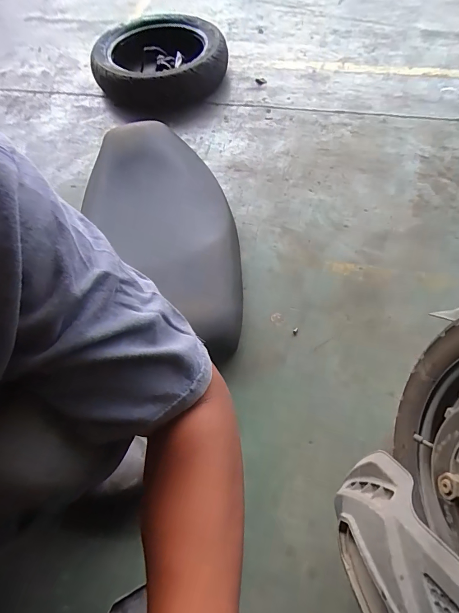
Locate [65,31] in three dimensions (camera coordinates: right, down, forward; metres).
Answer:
(-0.658, -1.102, 1.446)

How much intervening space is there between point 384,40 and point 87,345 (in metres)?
1.526

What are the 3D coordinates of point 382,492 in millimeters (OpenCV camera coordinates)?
(179, 217, 392)

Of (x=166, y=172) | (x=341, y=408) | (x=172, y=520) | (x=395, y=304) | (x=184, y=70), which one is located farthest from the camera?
(x=184, y=70)

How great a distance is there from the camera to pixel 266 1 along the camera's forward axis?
4.721 ft

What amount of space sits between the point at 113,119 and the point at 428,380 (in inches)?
45.24

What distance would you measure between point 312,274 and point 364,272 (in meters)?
0.115

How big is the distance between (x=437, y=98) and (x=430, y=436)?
3.435 ft

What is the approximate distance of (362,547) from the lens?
361mm

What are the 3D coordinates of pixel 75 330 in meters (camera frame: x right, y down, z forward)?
(-0.089, 0.014, 0.205)

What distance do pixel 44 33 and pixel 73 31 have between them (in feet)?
0.480

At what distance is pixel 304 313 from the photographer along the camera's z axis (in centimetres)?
72.2

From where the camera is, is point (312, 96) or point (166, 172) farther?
point (312, 96)

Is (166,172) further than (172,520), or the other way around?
(166,172)

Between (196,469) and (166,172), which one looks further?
(166,172)

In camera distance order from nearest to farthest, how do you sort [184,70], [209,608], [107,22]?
[209,608] < [184,70] < [107,22]

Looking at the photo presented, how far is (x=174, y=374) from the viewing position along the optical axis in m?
0.252

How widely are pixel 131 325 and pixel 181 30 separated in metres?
1.347

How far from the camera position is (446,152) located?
0.923 metres

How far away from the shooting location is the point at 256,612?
1.662 feet

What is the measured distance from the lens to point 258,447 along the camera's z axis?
60.4cm

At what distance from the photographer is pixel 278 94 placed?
3.668 ft

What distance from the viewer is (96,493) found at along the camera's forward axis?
1.753 ft
